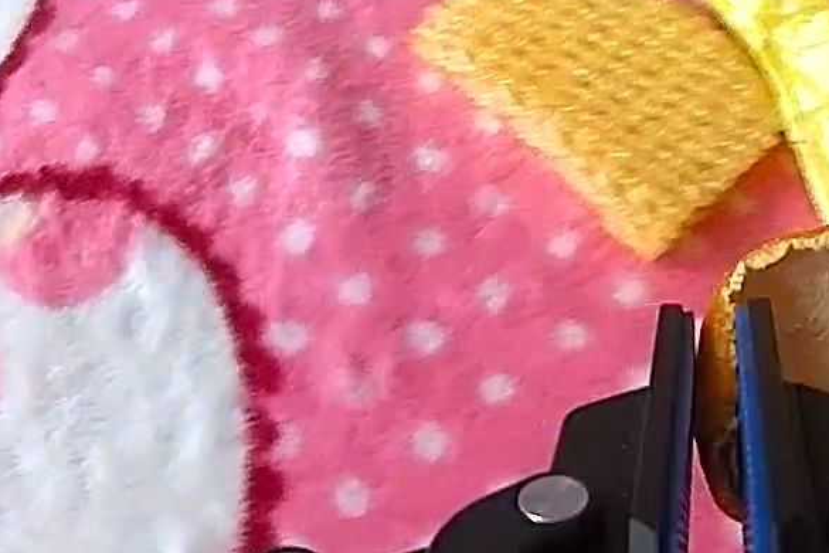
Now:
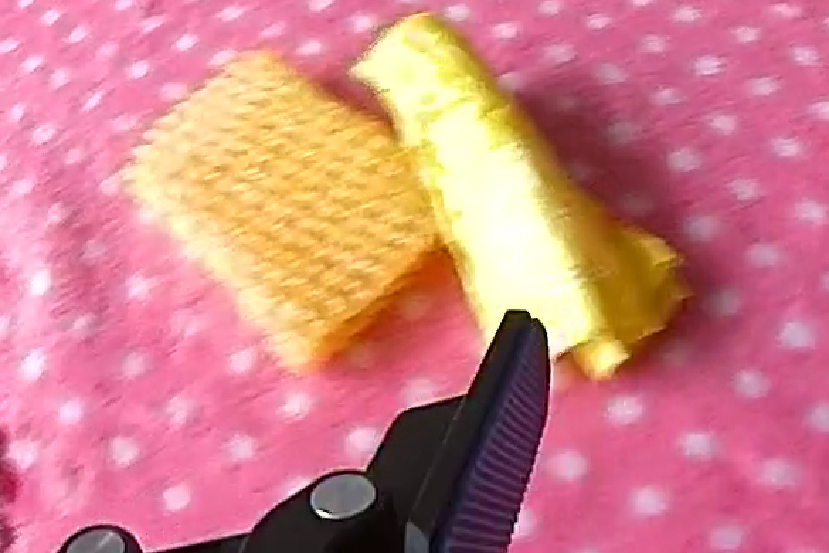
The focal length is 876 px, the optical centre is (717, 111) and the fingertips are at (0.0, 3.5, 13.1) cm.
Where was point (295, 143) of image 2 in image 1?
[622, 26]
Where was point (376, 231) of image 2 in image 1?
[722, 123]
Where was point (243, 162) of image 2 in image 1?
[563, 37]
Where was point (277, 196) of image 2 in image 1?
[609, 76]
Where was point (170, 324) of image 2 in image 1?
[474, 200]
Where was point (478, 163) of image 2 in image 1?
out of view
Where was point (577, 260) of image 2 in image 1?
out of view
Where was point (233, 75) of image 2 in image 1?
out of view
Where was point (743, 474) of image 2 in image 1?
out of view
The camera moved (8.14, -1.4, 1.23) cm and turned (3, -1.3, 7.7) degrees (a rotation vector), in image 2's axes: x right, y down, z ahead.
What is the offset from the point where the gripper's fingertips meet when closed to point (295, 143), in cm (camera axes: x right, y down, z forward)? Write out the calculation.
In image 1: (622, 26)
Lens distortion: too large to triangulate
Estimated depth ~ 19.1 cm
Right of the camera ~ -10.0 cm
Down from the camera ~ 0.8 cm
Offset = (right, down, depth) - fingertips = (-10.0, 0.8, 19.1) - (0.0, 3.5, 13.1) = (-10.0, -2.7, 6.0) cm
If I closed now, would that point be between the fingertips? no
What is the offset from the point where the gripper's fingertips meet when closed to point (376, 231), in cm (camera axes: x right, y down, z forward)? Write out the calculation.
In image 1: (722, 123)
Lens distortion: significant, but it mostly cancels in the depth
Corrected for the turn = (722, 123) rotated by (-3, 1.3, -7.7) degrees = (747, 167)
Parallax in x = 747 - 376 = 371 px
Pixels from centre = 747 - 717 = 30 px
Depth = (focal length * move right - pixels from centre * move ahead) / parallax = (876 * 8.14 - 30 * 1.23) / 371 = (7130.64 - 36.9) / 371 = 7093.74 / 371 = 19.1 cm
Right of the camera ~ -7.9 cm
Down from the camera ~ 2.8 cm
Offset = (right, down, depth) - fingertips = (-7.9, 2.8, 19.1) - (0.0, 3.5, 13.1) = (-7.9, -0.7, 6.0) cm
If I closed now, would that point be between the fingertips? no
